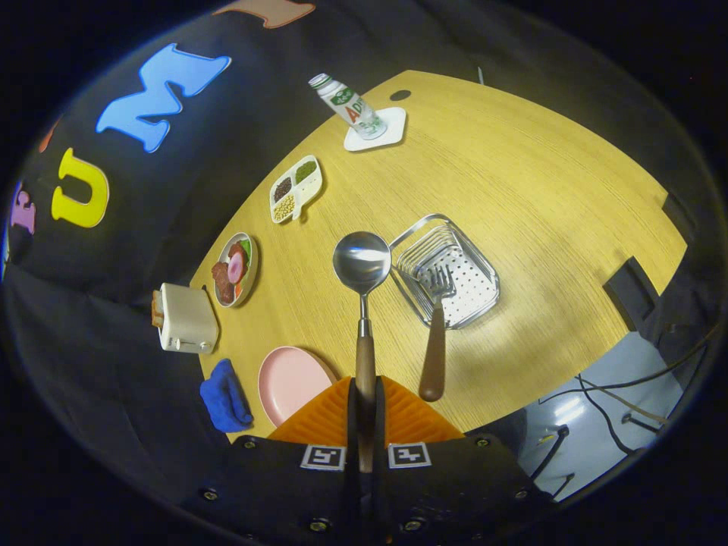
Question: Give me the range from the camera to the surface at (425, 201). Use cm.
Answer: 34.6

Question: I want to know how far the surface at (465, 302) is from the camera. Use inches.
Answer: 10.3

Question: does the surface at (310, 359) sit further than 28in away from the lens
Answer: nope

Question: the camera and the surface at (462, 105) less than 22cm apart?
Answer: nope

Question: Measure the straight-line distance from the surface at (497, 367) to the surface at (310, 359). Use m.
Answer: 0.273

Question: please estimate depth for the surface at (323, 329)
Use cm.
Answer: 38.3

